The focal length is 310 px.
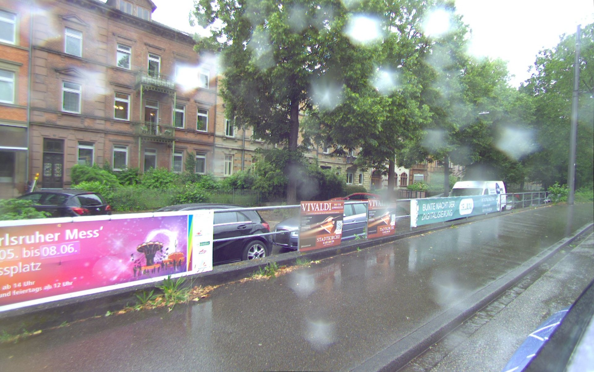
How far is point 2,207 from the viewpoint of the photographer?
843cm

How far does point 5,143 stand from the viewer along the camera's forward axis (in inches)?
643

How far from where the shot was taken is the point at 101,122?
846 inches

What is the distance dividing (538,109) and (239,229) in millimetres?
37890

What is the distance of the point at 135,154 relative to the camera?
23160 millimetres

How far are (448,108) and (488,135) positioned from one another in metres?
11.1

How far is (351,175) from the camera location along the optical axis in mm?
42347

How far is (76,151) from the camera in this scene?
20.6 m

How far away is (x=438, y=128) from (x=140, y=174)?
21378mm

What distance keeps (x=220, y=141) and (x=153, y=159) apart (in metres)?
5.90

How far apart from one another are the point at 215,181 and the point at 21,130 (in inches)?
475

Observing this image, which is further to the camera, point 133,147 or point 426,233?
point 133,147

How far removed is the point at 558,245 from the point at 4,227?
44.6 ft

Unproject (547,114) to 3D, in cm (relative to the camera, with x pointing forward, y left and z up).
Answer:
(3182, -2637, 679)

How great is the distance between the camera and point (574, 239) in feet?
26.6

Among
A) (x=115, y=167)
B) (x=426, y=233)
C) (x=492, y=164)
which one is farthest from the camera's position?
(x=492, y=164)

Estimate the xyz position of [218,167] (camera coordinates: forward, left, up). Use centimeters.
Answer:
(2784, 675, 133)

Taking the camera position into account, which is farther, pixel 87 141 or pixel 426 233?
pixel 87 141

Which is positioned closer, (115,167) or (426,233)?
(426,233)

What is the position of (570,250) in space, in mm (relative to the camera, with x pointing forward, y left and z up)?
(6937, -6266, -1473)

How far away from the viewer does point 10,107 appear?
60.5 ft

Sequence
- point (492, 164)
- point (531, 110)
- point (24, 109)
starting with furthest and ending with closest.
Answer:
point (492, 164)
point (531, 110)
point (24, 109)

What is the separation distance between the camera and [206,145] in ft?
88.5
